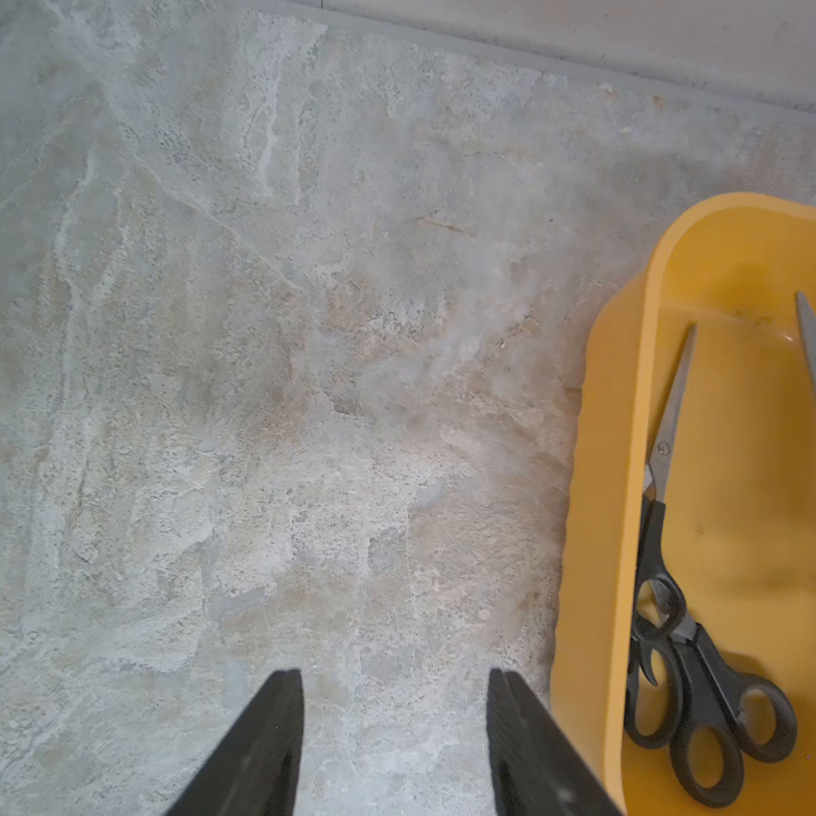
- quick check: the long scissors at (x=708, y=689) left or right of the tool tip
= right
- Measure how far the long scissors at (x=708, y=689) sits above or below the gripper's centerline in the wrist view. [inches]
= down: 4.2
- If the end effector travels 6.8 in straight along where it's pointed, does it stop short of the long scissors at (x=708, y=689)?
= No
